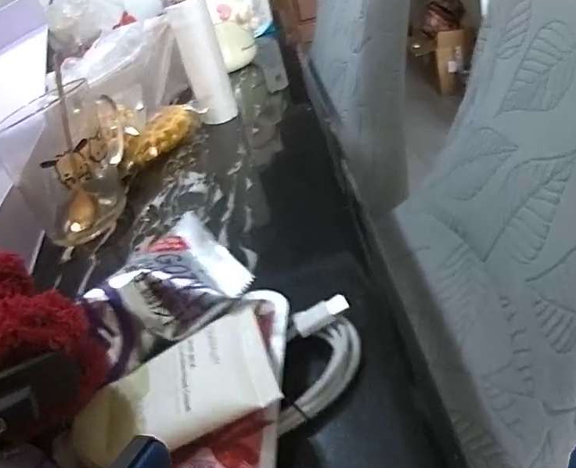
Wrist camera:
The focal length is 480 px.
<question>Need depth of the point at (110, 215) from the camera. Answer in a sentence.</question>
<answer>The point at (110, 215) lies at roughly 14.0 inches from the camera.</answer>
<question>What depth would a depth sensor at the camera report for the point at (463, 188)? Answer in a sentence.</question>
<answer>The depth of the point at (463, 188) is 21.4 inches.</answer>
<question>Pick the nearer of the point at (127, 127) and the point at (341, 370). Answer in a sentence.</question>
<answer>Depth-wise, of the point at (127, 127) and the point at (341, 370), the nearer is the point at (341, 370).</answer>
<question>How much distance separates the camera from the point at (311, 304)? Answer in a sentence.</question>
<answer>The distance between the lens and the point at (311, 304) is 9.1 inches.</answer>
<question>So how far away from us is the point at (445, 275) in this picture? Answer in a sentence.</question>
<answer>The point at (445, 275) appears at a camera distance of 21.3 inches.</answer>
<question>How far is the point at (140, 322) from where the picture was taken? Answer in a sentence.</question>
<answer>The point at (140, 322) has a depth from the camera of 7.8 inches.</answer>
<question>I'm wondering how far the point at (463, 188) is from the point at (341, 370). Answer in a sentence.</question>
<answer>Between the point at (341, 370) and the point at (463, 188), the distance is 16.6 inches.</answer>
